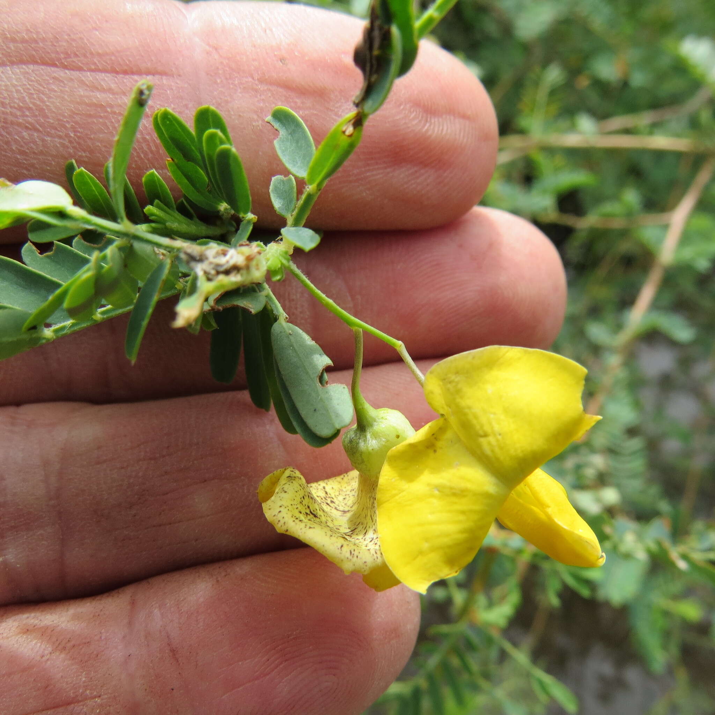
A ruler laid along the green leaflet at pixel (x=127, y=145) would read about 1.2 cm.
